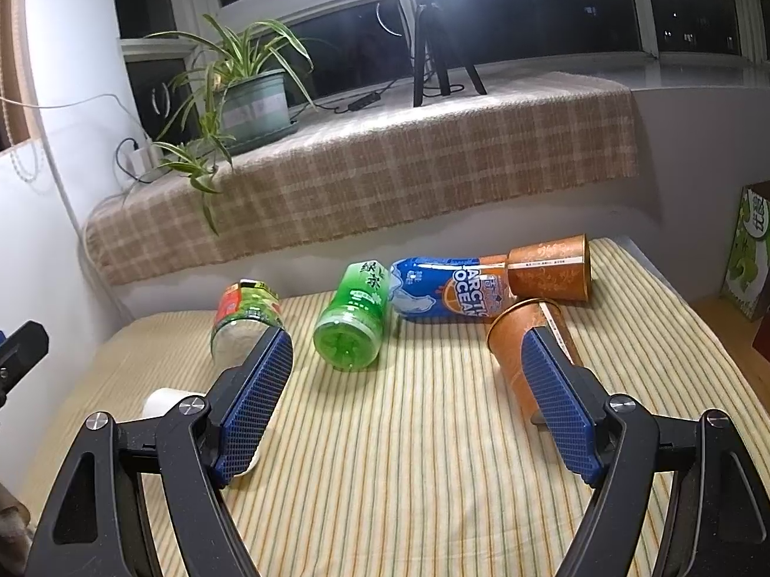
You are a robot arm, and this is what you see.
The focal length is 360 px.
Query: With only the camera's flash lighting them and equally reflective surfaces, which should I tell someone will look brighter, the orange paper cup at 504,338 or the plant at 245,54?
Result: the orange paper cup
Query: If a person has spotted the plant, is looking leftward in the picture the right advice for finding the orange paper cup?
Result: no
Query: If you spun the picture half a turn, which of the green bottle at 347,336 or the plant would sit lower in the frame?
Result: the plant
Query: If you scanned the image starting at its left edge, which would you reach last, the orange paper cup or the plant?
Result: the orange paper cup
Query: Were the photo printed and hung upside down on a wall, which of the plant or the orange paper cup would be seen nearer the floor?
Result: the plant
